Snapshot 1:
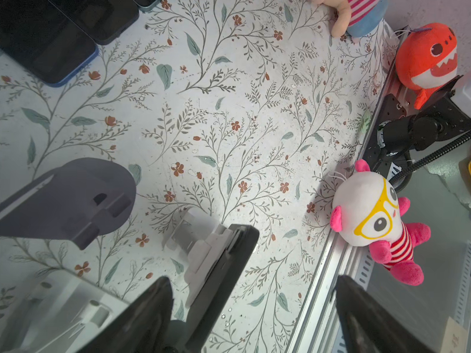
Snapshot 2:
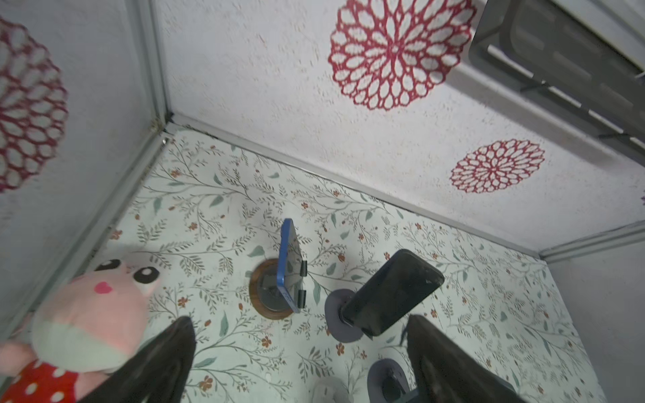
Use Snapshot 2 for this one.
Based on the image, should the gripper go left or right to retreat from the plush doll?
Right.
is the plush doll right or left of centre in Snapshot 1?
Right.
